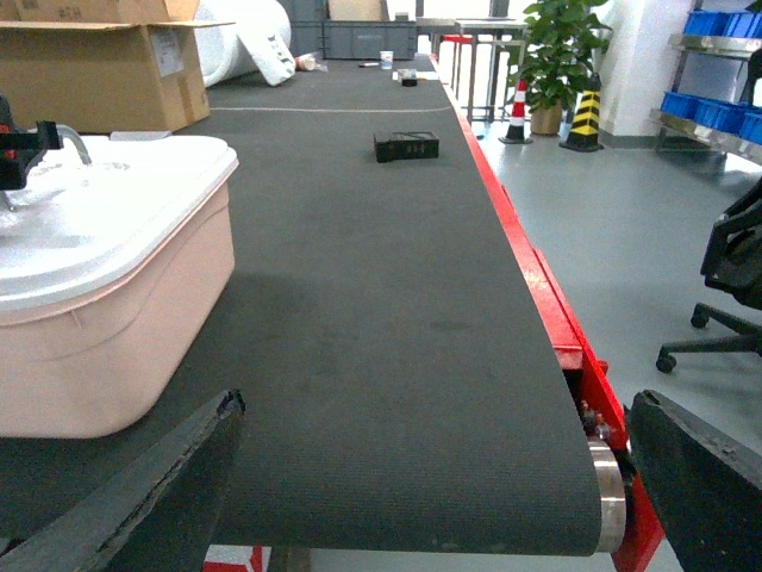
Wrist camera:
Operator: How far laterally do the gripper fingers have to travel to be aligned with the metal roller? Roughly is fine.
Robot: 15cm right.
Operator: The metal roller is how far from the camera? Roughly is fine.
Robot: 36cm.
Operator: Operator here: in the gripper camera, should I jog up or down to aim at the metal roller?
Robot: Down.
